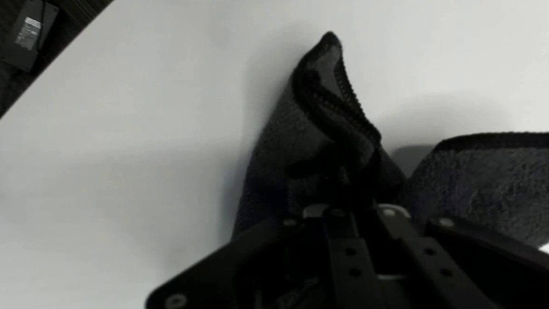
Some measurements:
**Could you work out the distance between pixel column 9, row 255 and pixel column 379, row 75? Report lengths in m. Answer in a sentence.**
The real-world distance between pixel column 9, row 255 and pixel column 379, row 75 is approximately 0.217 m.

**What's the camera's distance to pixel column 379, row 75? Report lengths in m. Answer in a sentence.**
The range from the camera to pixel column 379, row 75 is 0.182 m.

**what is distance of pixel column 399, row 50 to the camera
Report lengths in m. Answer in a sentence.**
The camera sees pixel column 399, row 50 at a depth of 0.183 m.

**Tell me how far into the scene pixel column 111, row 103 sits, measured from the camera. Report lengths in m. Answer in a sentence.**
Pixel column 111, row 103 is at a depth of 0.185 m.

**I'm wondering how far pixel column 288, row 28 is from pixel column 54, row 197. Report lengths in m. Answer in a sentence.**
As the crow flies, pixel column 54, row 197 to pixel column 288, row 28 is 0.153 m.

**From where this photo was taken, how far away is pixel column 288, row 28? Report lengths in m. Answer in a sentence.**
The camera is separated from pixel column 288, row 28 by 0.186 m.

